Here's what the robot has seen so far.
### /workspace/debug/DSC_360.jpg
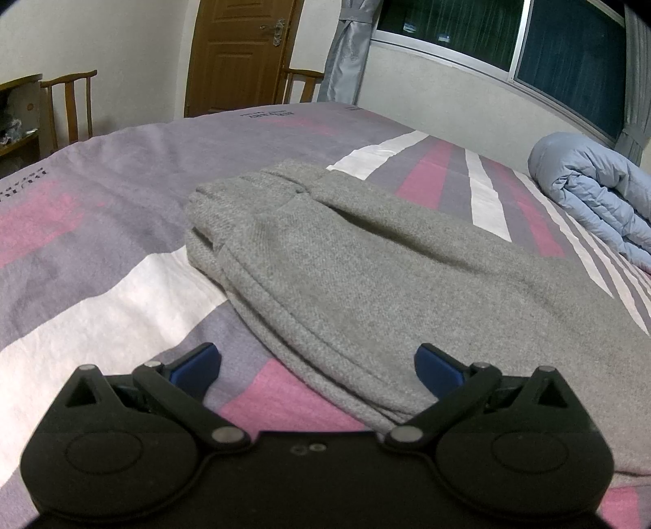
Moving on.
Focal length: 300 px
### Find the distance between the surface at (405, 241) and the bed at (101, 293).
Straight line: 19.6cm.

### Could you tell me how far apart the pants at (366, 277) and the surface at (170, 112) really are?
Estimated: 226.5cm.

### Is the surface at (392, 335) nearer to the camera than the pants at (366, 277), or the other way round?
The surface at (392, 335) is closer to the camera.

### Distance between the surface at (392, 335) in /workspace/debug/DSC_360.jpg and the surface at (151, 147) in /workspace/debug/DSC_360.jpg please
Roughly 36.6cm in a straight line.

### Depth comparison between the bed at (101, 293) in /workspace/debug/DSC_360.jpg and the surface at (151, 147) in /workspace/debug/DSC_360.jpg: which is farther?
The surface at (151, 147) in /workspace/debug/DSC_360.jpg is further away.

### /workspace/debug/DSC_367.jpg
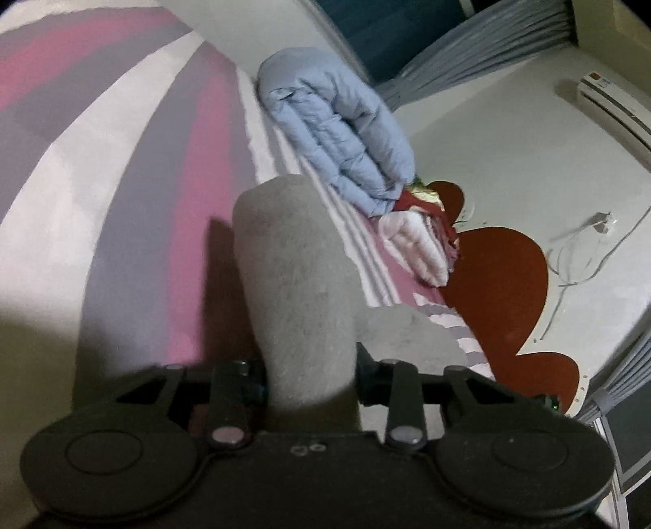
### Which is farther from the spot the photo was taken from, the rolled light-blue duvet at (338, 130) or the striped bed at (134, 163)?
It would be the rolled light-blue duvet.

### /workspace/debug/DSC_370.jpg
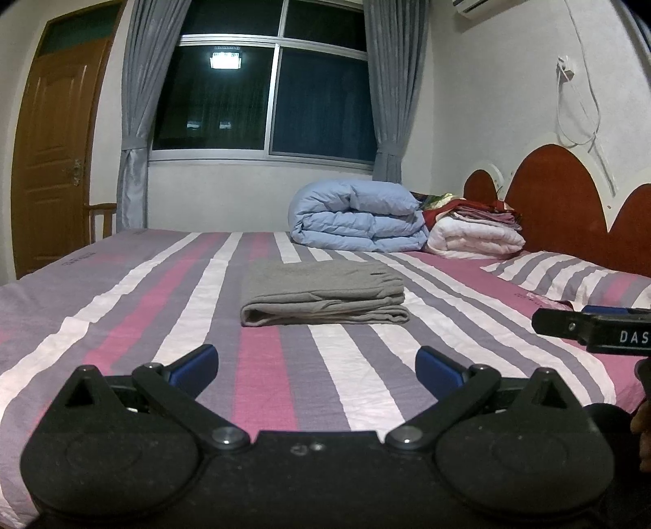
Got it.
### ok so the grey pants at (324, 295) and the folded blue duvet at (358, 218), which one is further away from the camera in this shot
The folded blue duvet sits farther back.

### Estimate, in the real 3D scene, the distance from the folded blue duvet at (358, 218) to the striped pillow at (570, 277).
Roughly 77.8cm in a straight line.

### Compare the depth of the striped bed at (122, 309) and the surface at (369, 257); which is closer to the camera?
The striped bed at (122, 309) is nearer the lens.

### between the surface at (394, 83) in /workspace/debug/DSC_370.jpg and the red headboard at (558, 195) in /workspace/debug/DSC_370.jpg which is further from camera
The surface at (394, 83) in /workspace/debug/DSC_370.jpg is farther.

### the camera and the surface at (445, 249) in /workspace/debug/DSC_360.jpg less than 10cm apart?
no

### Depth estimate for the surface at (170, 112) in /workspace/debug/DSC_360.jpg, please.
About 176.2cm.

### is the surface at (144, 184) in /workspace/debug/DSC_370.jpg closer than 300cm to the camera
yes

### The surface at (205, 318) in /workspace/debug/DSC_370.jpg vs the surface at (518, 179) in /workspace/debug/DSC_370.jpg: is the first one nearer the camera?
yes

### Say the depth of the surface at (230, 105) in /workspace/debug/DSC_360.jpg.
Close to 167.1cm.

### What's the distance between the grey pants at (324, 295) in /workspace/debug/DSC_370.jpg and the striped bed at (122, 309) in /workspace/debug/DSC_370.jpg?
They're about 34.5cm apart.

